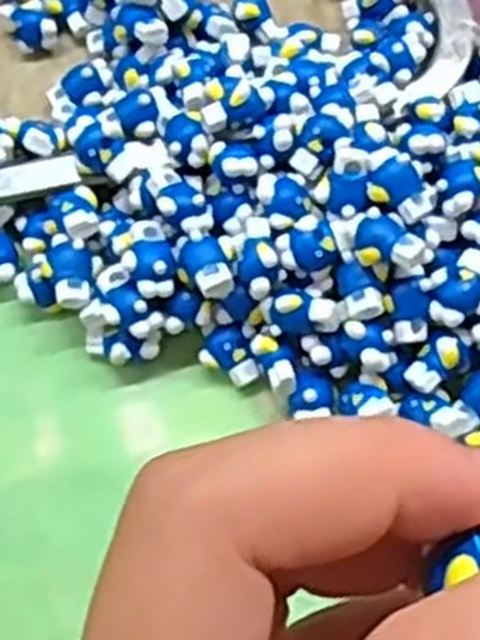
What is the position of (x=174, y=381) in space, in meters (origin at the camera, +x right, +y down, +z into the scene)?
(-0.019, 0.018, 0.312)

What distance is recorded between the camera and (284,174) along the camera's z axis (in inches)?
11.86

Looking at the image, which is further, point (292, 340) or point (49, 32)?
point (49, 32)

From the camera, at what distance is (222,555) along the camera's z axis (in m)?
0.12

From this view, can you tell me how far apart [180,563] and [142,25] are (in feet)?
0.79

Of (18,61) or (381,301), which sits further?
(18,61)

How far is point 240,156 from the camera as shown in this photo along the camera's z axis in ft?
0.99

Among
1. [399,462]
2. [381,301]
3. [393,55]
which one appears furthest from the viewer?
[393,55]

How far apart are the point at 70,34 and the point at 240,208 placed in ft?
0.32

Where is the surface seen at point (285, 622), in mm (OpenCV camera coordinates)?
(6, 41, 149)

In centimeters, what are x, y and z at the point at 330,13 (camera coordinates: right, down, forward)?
(3.2, -10.7, 35.8)

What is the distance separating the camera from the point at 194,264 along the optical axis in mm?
294

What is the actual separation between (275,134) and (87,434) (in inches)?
4.03

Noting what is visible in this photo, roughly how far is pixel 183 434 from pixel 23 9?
5.99 inches

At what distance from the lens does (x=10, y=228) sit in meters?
0.32

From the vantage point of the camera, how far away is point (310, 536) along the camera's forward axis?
0.414 ft

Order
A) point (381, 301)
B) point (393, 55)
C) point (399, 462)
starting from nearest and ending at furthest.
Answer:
point (399, 462), point (381, 301), point (393, 55)

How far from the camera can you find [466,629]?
116mm

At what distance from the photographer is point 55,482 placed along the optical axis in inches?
11.96

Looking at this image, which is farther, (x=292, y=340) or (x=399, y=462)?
(x=292, y=340)

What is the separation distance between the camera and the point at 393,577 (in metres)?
0.15

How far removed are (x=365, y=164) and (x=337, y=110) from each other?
0.02 meters

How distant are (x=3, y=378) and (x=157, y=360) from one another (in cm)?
4.6
